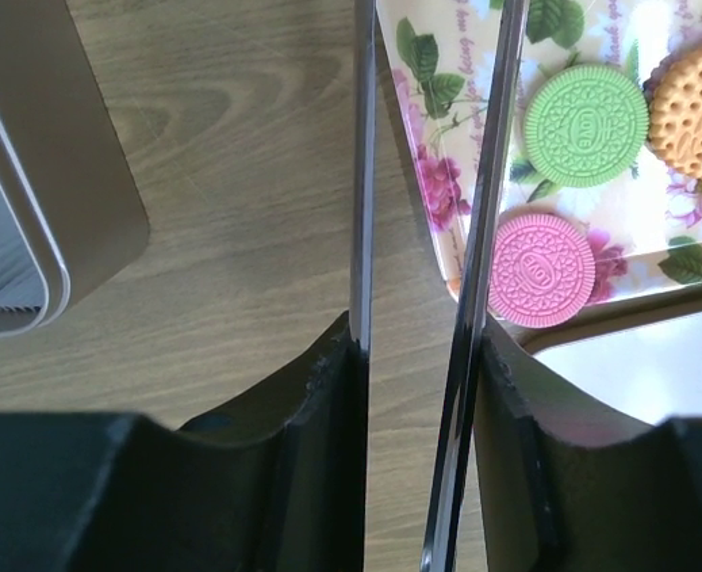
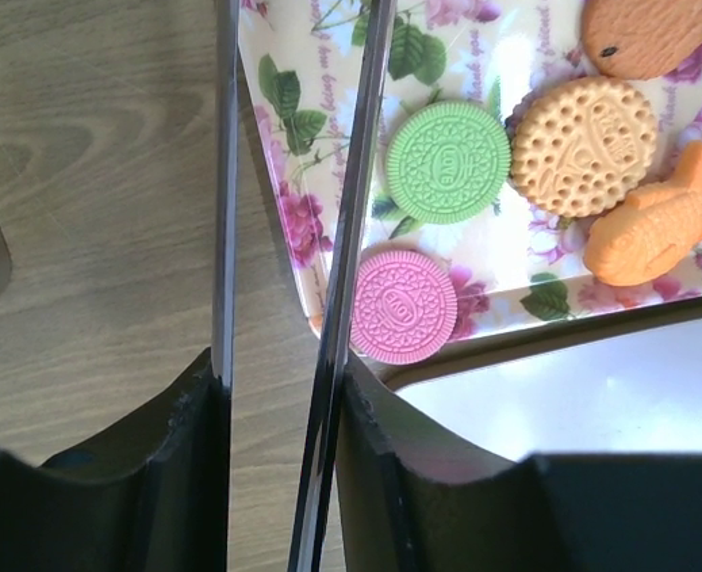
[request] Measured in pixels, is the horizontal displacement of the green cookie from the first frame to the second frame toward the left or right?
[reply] left
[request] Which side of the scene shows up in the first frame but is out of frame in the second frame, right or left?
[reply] left
